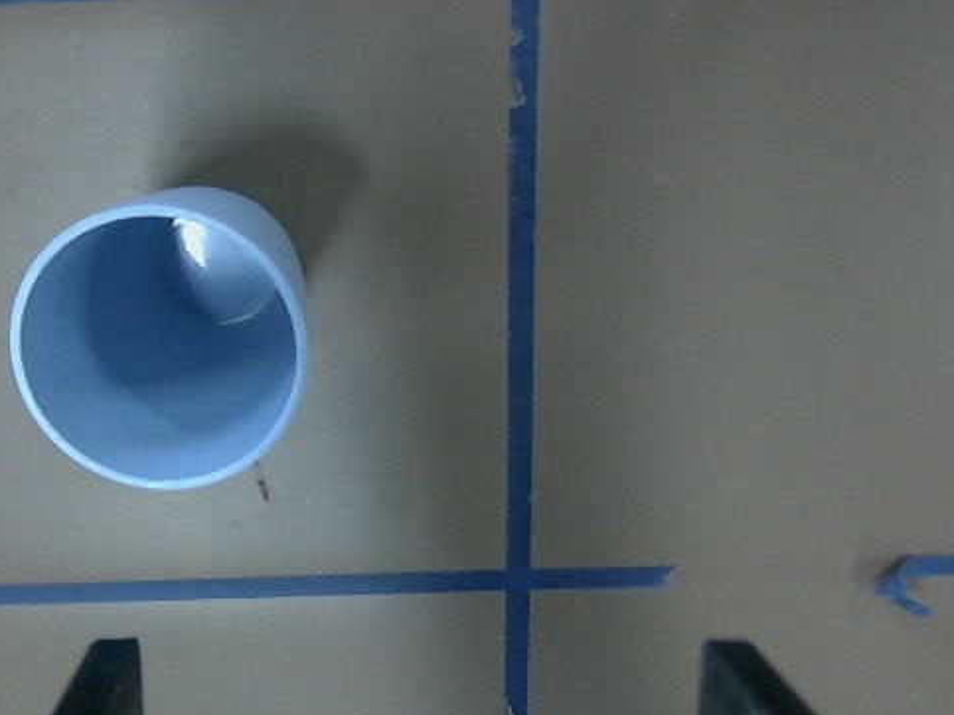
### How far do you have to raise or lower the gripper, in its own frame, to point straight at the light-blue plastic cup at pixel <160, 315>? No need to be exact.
For the arm to point straight at the light-blue plastic cup at pixel <160, 315>, its up/down shift in gripper coordinates is 4 centimeters up.

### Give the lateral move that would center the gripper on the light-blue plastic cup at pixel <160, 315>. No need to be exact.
For the light-blue plastic cup at pixel <160, 315>: 8 centimeters left.

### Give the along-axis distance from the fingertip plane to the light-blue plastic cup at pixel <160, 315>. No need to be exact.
The light-blue plastic cup at pixel <160, 315>: 18 centimeters.

